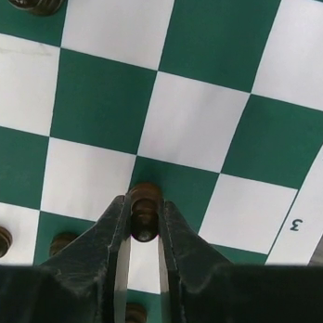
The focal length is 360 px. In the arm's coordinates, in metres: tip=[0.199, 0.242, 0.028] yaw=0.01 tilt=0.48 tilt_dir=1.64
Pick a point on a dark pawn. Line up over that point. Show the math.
Dark pawn: at (145, 209)
Spot straight below the gripper: (143, 208)
Offset right in the picture ≈ 0.000 m
Offset up in the picture ≈ 0.004 m
Picture right, in the arm's axes = (cos(yaw), sin(yaw)) = (cos(0.01), sin(0.01)) = (1.000, 0.010)
Picture up, in the arm's axes = (-sin(yaw), cos(yaw)) = (-0.010, 1.000)
Move = offset right · picture right + offset up · picture up = 0.000 · (1.000, 0.010) + 0.004 · (-0.010, 1.000) = (0.000, 0.004) m
Target = tip + move = (0.199, 0.242) + (0.000, 0.004) = (0.199, 0.246) m
Distance to move = √(0.000² + 0.004²) = 0.004 m
Lined up to begin with (within 0.02 m)? 0.004 < 0.02, so yes
